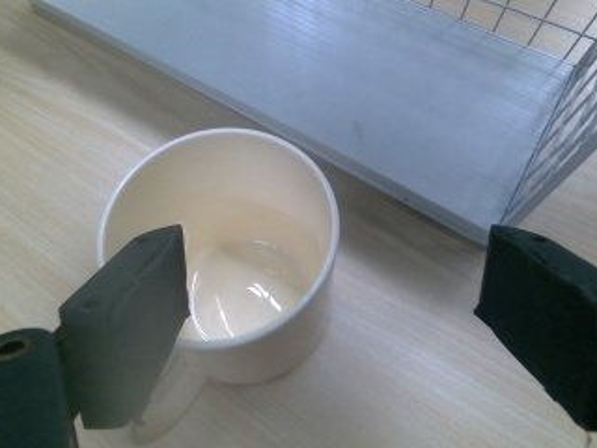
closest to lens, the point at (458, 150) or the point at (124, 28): point at (458, 150)
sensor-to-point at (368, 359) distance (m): 0.20
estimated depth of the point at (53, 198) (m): 0.25
